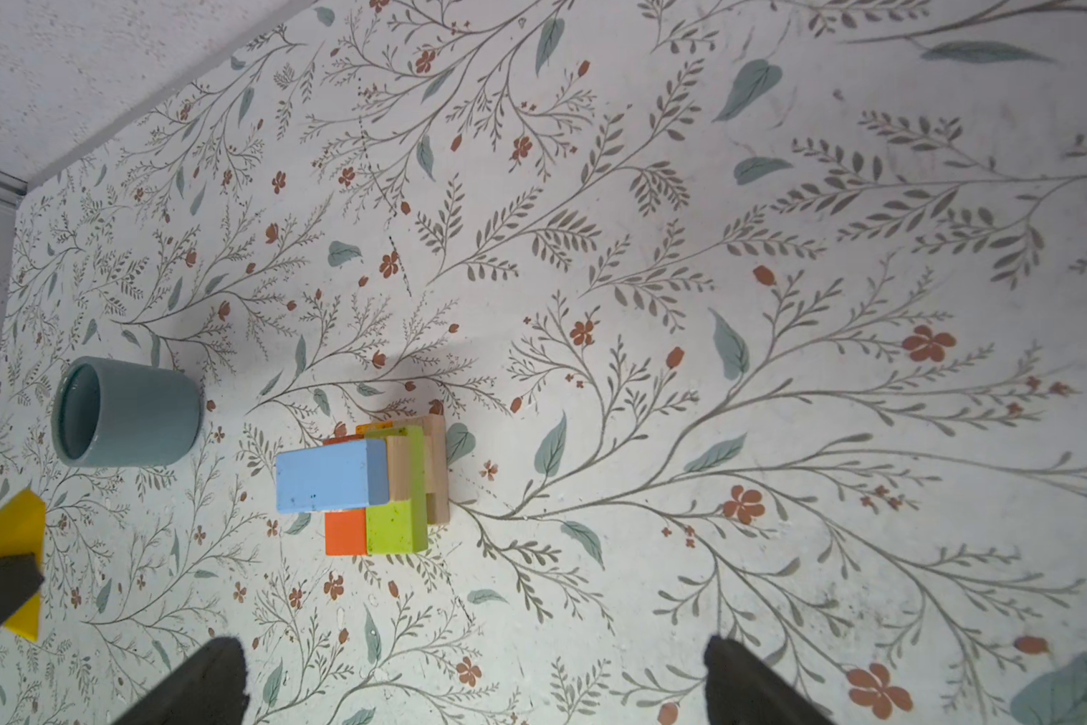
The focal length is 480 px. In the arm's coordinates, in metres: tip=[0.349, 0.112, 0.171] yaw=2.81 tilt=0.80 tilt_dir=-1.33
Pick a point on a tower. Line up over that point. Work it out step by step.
Tower: pixel (363, 487)
Where the gripper would land: (632, 561)
Error right in the picture ≈ -0.101 m
Error up in the picture ≈ 0.033 m
Picture right, in the arm's axes = (cos(yaw), sin(yaw)) = (cos(2.81), sin(2.81)) = (-0.946, 0.326)
Picture up, in the arm's axes = (-sin(yaw), cos(yaw)) = (-0.326, -0.946)
Move = error right × picture right + error up × picture up = -0.101 × (-0.946, 0.326) + 0.033 × (-0.326, -0.946) = (0.085, -0.064) m
New position = tip + move = (0.349, 0.112) + (0.085, -0.064) = (0.434, 0.048) m
Distance to move = √(0.085² + (-0.064)²) = 0.106 m
Already lined up (within 0.02 m)? 0.106 ≥ 0.02, so no
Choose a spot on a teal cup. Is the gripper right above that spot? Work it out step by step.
Teal cup: pixel (128, 414)
Where the gripper would land: (632, 561)
Error right in the picture ≈ -0.335 m
Error up in the picture ≈ 0.082 m
Picture right, in the arm's axes = (cos(yaw), sin(yaw)) = (cos(2.81), sin(2.81)) = (-0.946, 0.326)
Picture up, in the arm's axes = (-sin(yaw), cos(yaw)) = (-0.326, -0.946)
Move = error right × picture right + error up × picture up = -0.335 × (-0.946, 0.326) + 0.082 × (-0.326, -0.946) = (0.290, -0.187) m
New position = tip + move = (0.349, 0.112) + (0.290, -0.187) = (0.639, -0.075) m
Distance to move = √(0.290² + (-0.187)²) = 0.345 m
Lined up (within 0.02 m)? 0.345 ≥ 0.02, so no
